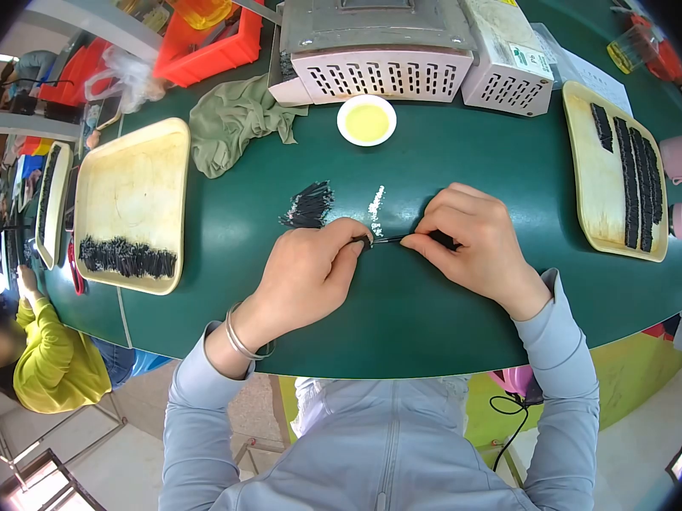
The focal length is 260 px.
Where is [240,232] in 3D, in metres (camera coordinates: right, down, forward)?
(-0.109, -0.026, 0.271)

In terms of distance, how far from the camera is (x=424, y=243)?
22.3cm

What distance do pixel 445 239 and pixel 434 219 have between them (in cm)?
3.0

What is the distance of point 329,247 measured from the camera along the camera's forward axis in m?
0.199

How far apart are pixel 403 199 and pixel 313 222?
91mm

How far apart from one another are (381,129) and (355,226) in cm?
10.7

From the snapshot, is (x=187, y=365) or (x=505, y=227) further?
(x=187, y=365)

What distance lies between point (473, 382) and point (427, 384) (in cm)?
79.4

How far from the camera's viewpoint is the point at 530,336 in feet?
0.648

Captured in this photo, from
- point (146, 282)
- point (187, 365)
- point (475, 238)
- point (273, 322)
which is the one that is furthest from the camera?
point (146, 282)

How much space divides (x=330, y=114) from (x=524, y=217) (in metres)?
0.236

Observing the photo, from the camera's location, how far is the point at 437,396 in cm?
35.3

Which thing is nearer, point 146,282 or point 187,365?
point 187,365

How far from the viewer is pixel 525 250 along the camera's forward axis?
0.777ft

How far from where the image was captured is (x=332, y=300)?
0.205 metres

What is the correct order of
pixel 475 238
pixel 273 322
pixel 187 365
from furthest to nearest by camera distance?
pixel 187 365 > pixel 273 322 > pixel 475 238

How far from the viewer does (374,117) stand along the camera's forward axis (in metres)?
0.233

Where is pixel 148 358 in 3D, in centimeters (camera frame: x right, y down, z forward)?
(-73.1, 38.5, 74.2)

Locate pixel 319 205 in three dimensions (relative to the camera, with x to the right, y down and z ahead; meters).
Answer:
(-0.021, -0.049, 0.252)

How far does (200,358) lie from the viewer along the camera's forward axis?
0.227 meters

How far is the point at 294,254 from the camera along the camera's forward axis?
7.79 inches

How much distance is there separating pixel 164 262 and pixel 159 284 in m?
0.029

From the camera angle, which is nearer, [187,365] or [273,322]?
[273,322]
